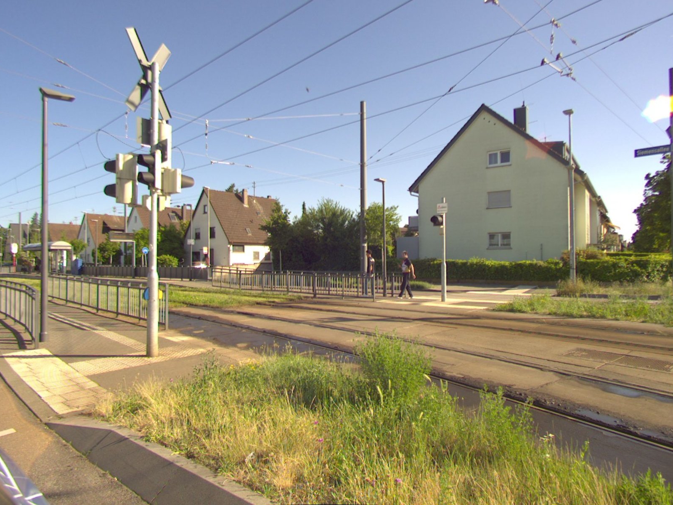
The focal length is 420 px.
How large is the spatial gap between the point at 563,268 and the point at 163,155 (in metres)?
21.2

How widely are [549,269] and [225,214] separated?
37.5 meters

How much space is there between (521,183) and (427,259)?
27.1 feet

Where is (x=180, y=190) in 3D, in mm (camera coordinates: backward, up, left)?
(-6597, 955, 2466)

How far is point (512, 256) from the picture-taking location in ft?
92.5

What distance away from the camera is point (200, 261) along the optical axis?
50766 mm

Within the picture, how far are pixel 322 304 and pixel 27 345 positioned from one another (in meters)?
8.57

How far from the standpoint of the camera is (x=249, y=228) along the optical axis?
51274 millimetres

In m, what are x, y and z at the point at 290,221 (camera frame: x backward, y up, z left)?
(-30.06, 2.14, 3.34)

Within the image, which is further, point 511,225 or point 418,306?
point 511,225

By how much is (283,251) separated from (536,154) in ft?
64.2

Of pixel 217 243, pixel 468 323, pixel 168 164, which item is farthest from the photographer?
pixel 217 243

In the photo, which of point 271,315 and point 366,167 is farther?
point 366,167

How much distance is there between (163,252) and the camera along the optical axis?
160 ft

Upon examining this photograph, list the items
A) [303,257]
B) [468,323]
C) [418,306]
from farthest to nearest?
[303,257] → [418,306] → [468,323]

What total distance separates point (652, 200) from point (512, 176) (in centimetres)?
3288

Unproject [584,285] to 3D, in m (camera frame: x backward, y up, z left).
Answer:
(-17.80, -1.36, -10.44)

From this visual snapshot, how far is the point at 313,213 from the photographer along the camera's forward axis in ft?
105

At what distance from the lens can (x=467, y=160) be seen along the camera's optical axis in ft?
98.5

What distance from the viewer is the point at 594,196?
3475 centimetres

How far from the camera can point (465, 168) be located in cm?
3007

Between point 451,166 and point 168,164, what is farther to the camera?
point 451,166

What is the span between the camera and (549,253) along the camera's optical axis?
26.9 metres
